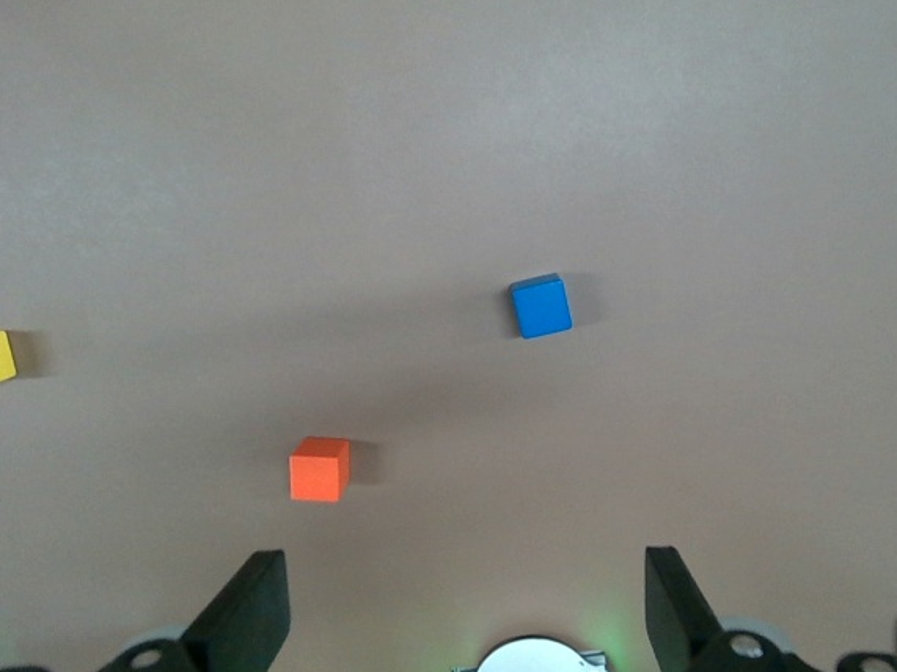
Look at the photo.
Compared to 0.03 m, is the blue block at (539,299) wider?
Yes.
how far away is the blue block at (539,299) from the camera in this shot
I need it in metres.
0.579
